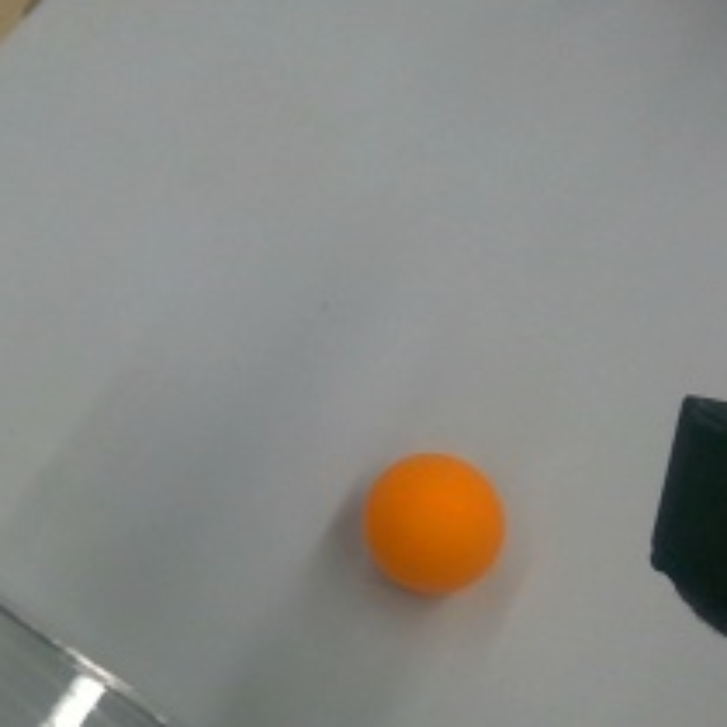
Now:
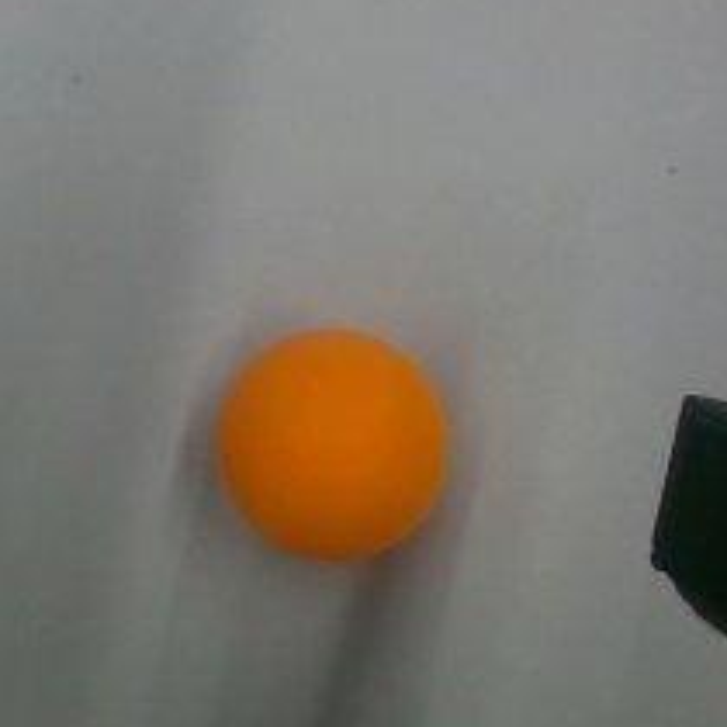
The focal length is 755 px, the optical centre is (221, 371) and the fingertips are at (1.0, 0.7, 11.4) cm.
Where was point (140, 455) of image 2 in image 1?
[302, 519]
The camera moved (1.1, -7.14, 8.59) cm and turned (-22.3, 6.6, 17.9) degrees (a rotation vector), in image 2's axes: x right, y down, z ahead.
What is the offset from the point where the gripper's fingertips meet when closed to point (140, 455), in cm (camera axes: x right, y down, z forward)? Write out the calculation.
In image 1: (302, 519)
Lens distortion: small
Corrected for the turn = (302, 519) rotated by (22.3, -6.6, -17.9) degrees = (210, 207)
Disparity in y = 207 - 455 = -248 px
Pixels from centre = 207 - 371 = -164 px
Depth = (focal length * move down - pixels from centre * move ahead) / disparity = (755 * (-7.14) - (-164) * 8.59) / (-248) = (-5390.7 - (-1408.76)) / (-248) = -3981.94 / (-248) = 16.1 cm
Right of the camera = (x - centre x) * depth / focal length = (140 - 221) * 16.1 / 755 = -1.7 cm
Down from the camera = (y - centre y) * depth / focal length = (455 - 371) * 16.1 / 755 = 1.8 cm
Offset = (right, down, depth) - fingertips = (-1.7, 1.8, 16.1) - (1.0, 0.7, 11.4) = (-2.7, 1.1, 4.7) cm
Between the fingers? no
